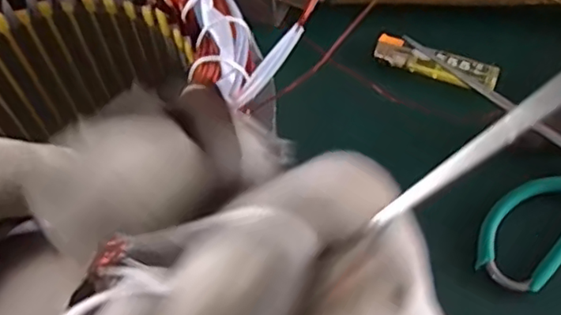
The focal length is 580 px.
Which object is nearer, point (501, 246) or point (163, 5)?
point (163, 5)

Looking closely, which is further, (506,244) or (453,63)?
(453,63)

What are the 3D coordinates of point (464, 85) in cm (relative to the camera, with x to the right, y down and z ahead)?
(12.7, -5.0, 40.0)

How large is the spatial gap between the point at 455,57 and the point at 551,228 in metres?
0.135

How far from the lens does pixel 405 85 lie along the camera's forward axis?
1.359 ft

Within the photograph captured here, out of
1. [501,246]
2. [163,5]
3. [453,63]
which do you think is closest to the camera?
[163,5]

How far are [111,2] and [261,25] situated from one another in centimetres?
19.3

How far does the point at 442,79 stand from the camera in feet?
1.331

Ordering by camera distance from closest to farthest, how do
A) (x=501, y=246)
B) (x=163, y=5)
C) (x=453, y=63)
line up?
(x=163, y=5) < (x=501, y=246) < (x=453, y=63)

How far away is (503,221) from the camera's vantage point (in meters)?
0.346

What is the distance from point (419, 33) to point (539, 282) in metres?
0.194

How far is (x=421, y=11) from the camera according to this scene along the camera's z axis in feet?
1.425

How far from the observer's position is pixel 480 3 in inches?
16.81

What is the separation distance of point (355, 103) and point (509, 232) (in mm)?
141

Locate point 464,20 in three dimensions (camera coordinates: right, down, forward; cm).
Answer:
(13.6, -10.1, 43.1)

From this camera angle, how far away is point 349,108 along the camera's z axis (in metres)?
0.420

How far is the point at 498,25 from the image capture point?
42.6 cm

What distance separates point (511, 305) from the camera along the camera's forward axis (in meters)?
0.327

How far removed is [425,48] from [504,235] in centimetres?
14.6

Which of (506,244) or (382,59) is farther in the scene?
(382,59)

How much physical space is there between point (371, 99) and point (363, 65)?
0.084 ft

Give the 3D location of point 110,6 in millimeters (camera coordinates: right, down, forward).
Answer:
(-71, -63, 252)

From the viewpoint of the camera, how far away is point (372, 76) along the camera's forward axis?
1.374ft
